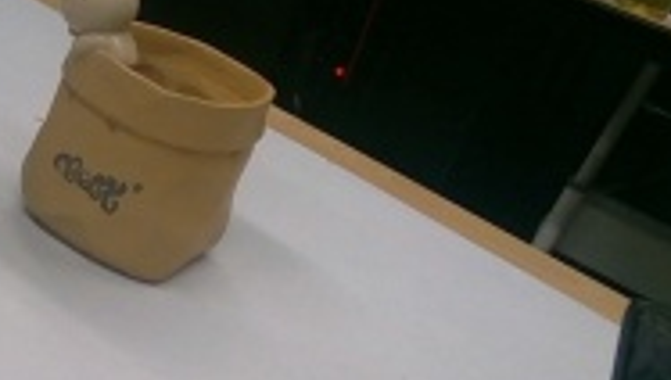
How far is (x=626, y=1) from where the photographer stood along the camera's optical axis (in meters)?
1.25

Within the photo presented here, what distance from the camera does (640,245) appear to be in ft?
5.56

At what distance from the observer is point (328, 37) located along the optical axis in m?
1.96

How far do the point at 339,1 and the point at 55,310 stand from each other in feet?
5.71

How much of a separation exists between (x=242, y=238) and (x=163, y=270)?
0.07 metres

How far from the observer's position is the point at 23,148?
1.151 feet

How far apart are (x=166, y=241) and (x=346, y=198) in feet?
0.56

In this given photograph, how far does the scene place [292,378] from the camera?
274 mm

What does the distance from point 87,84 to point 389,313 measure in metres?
0.16

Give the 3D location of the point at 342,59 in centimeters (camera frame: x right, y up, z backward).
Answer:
(0.7, 31.6, -199.3)

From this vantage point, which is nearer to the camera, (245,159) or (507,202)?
(245,159)

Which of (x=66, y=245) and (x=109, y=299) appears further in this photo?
(x=66, y=245)

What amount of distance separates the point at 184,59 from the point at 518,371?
19.1 cm

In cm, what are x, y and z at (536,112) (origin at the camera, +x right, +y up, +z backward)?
(39.5, 15.0, -172.0)

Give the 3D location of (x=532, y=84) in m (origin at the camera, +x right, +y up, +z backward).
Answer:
(0.386, 0.207, -1.719)

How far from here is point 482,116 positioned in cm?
178.1

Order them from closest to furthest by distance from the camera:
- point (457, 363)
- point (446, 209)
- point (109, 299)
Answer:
point (109, 299) → point (457, 363) → point (446, 209)

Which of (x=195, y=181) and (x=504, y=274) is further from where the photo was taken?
(x=504, y=274)

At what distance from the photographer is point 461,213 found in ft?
1.77

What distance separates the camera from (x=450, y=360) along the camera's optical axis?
1.076ft

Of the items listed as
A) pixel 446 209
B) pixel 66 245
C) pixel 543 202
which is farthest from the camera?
pixel 543 202

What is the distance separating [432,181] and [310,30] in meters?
0.45

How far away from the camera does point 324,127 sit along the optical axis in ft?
6.59
